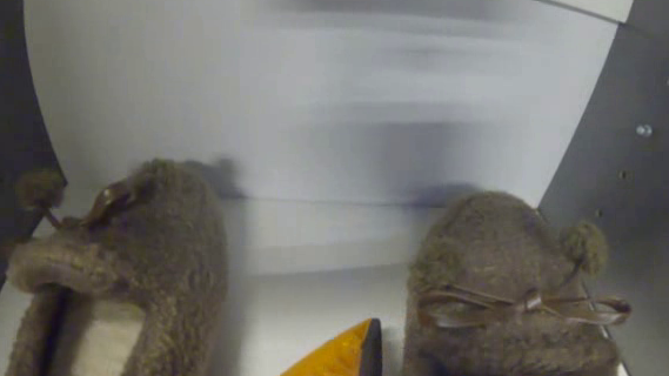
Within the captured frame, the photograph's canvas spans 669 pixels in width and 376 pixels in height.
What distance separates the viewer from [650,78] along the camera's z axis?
12.9 centimetres

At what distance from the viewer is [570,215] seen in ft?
0.648

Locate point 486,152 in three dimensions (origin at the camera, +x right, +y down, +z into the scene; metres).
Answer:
(0.087, -0.024, 0.209)

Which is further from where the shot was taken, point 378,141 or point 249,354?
point 378,141

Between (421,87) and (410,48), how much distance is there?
0.024 meters

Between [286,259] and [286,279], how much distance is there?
0.015m

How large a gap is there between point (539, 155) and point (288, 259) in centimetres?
16.3

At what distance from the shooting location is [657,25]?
0.388 feet

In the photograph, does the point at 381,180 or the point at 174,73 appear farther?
the point at 381,180

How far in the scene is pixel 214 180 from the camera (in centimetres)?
22.9

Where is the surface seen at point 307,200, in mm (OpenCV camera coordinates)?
(-17, 9, 238)

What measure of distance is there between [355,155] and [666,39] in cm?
17.8

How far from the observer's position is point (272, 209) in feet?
0.759

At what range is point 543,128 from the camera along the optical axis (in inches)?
7.73

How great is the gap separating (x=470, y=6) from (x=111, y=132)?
0.701 ft

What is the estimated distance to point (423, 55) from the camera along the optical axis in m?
0.171

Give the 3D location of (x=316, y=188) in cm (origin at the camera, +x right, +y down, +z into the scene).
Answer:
(-1.1, 0.0, 23.1)

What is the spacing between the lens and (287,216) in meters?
0.227

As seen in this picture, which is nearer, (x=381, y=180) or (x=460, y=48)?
(x=460, y=48)

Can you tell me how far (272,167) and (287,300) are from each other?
0.087m

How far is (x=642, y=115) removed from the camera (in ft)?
0.451
